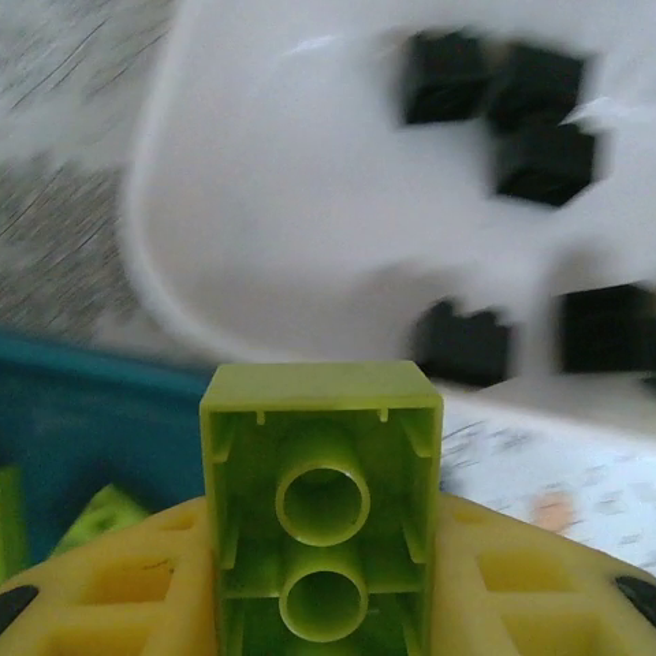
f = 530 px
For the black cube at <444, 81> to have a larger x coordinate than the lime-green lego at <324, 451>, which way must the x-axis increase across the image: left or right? right
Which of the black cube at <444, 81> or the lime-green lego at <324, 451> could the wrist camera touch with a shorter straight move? the lime-green lego
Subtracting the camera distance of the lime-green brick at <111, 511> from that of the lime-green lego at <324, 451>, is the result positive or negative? negative
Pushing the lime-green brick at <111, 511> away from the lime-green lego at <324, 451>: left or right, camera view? left
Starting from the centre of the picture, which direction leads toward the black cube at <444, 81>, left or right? right
